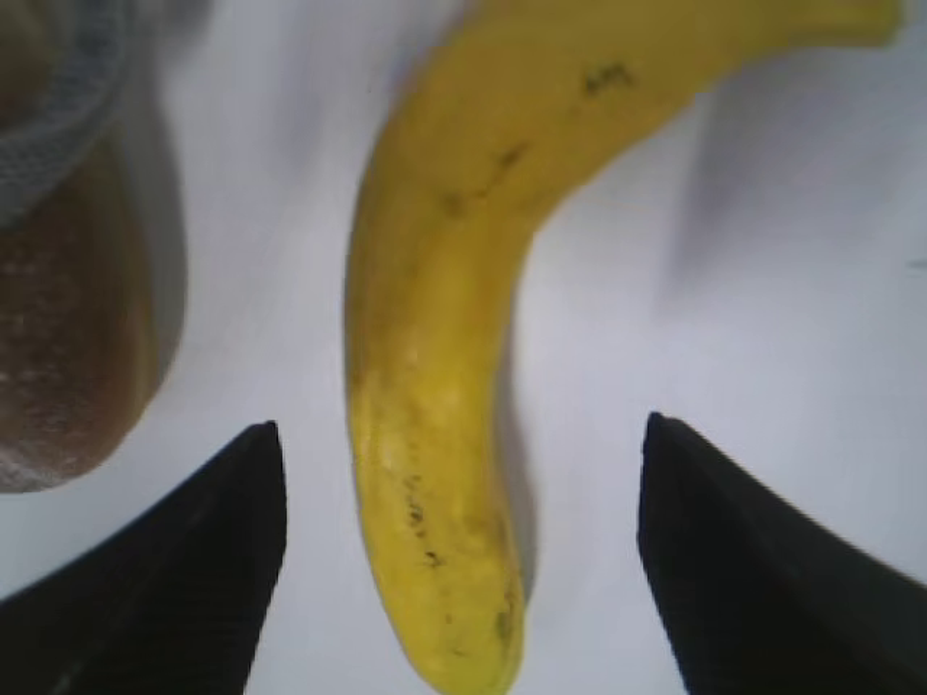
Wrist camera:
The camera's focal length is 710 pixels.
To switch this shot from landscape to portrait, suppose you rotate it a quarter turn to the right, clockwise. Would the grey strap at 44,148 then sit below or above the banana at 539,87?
above
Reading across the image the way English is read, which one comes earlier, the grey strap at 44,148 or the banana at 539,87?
the grey strap
